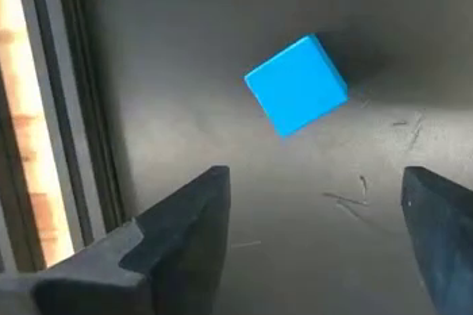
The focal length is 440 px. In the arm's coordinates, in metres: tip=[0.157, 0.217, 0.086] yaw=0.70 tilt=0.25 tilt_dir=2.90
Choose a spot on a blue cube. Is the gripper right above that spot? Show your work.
Blue cube: at (296, 85)
Where the gripper would land: (331, 121)
Error right in the picture ≈ -0.013 m
Error up in the picture ≈ 0.019 m
Picture right, in the arm's axes = (cos(yaw), sin(yaw)) = (cos(0.70), sin(0.70)) = (0.765, 0.644)
Picture up, in the arm's axes = (-sin(yaw), cos(yaw)) = (-0.644, 0.765)
Move = error right × picture right + error up × picture up = -0.013 × (0.765, 0.644) + 0.019 × (-0.644, 0.765) = (-0.022, 0.006) m
Goal = tip + move = (0.157, 0.217) + (-0.022, 0.006) = (0.135, 0.223) m
Length of the move = √((-0.022)² + 0.006²) = 0.023 m
Lined up (within 0.02 m)? 0.023 ≥ 0.02, so no
